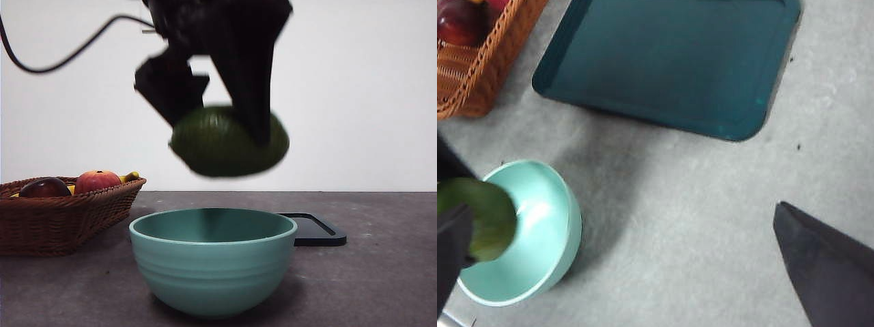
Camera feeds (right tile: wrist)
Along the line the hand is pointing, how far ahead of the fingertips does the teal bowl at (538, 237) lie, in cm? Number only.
22.0
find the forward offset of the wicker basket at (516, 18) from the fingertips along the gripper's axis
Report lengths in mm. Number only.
395
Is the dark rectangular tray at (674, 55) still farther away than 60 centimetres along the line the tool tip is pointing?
nope
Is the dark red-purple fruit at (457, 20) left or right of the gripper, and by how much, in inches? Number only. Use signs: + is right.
-7.8
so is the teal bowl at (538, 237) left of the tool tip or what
yep
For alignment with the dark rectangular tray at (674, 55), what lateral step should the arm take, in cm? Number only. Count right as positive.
5.3
